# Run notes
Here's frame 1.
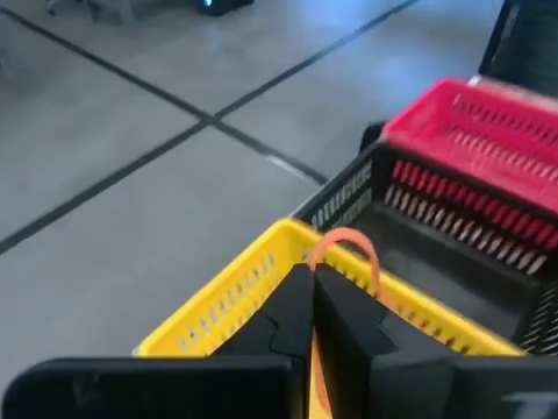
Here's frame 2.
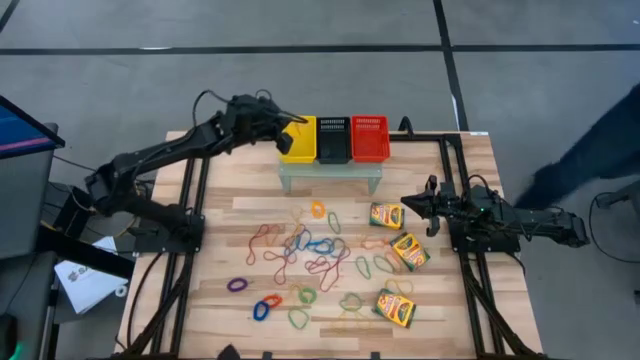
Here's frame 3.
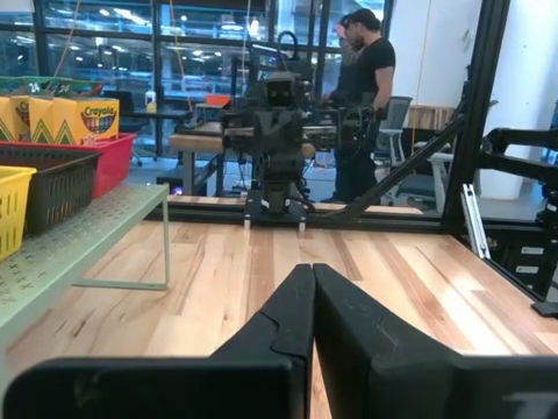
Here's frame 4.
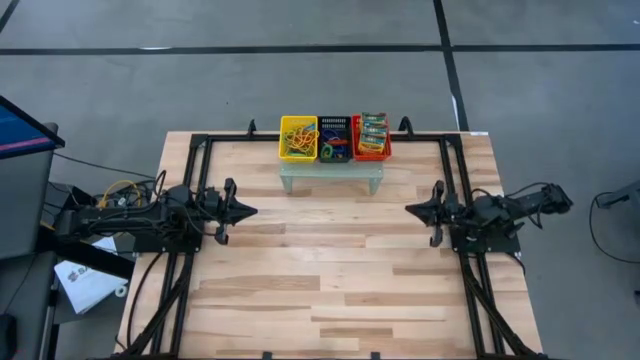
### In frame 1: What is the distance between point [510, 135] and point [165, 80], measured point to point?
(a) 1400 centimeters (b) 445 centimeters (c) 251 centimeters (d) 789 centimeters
(c) 251 centimeters

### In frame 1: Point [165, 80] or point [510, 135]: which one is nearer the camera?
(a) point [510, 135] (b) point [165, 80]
(a) point [510, 135]

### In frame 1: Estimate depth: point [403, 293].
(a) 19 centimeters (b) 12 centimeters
(a) 19 centimeters

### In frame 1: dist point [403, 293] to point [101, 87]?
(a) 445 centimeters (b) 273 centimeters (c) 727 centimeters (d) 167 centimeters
(b) 273 centimeters

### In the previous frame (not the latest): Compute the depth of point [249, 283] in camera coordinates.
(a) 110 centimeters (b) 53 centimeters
(b) 53 centimeters

